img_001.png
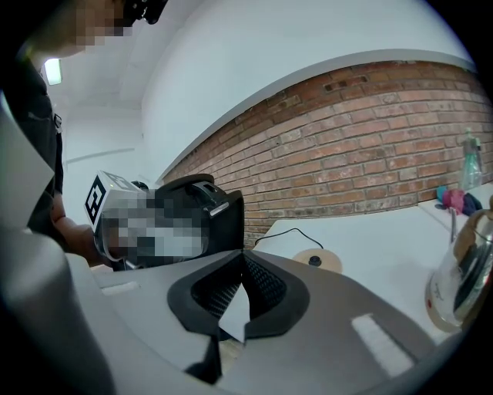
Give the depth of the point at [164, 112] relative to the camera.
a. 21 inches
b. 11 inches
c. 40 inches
c. 40 inches

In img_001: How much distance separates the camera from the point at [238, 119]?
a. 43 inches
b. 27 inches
b. 27 inches

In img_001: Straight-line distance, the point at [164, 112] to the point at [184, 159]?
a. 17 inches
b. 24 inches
b. 24 inches

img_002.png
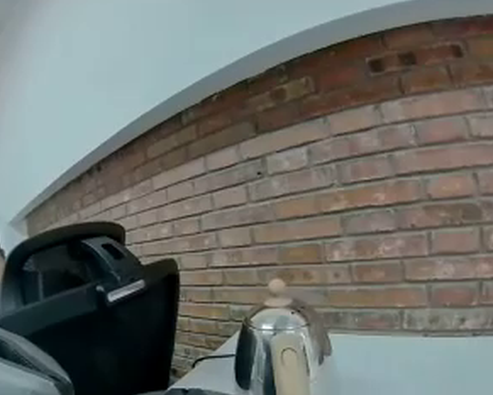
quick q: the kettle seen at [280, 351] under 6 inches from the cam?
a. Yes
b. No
b. No

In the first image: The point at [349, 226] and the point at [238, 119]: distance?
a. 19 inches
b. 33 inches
b. 33 inches

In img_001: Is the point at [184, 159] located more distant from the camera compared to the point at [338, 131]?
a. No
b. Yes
b. Yes

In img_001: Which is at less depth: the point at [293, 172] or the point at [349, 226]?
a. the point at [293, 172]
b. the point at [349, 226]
b. the point at [349, 226]

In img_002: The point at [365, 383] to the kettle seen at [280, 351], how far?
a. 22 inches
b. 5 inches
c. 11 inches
c. 11 inches

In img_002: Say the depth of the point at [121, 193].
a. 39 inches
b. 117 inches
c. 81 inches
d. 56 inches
a. 39 inches

